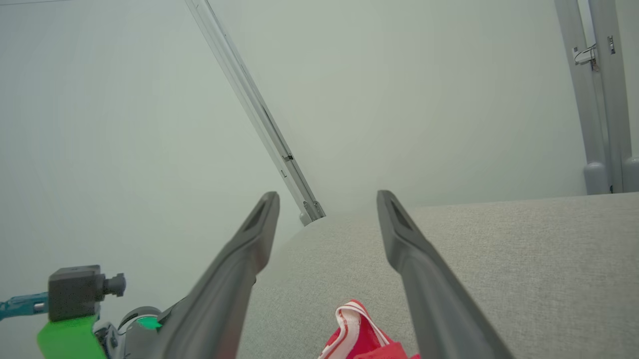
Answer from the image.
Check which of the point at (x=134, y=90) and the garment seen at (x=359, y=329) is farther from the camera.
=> the point at (x=134, y=90)
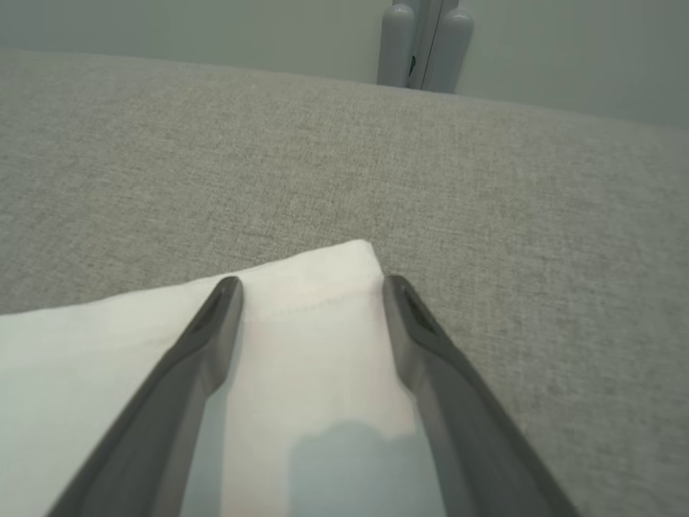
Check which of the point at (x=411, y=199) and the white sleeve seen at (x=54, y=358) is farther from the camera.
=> the point at (x=411, y=199)
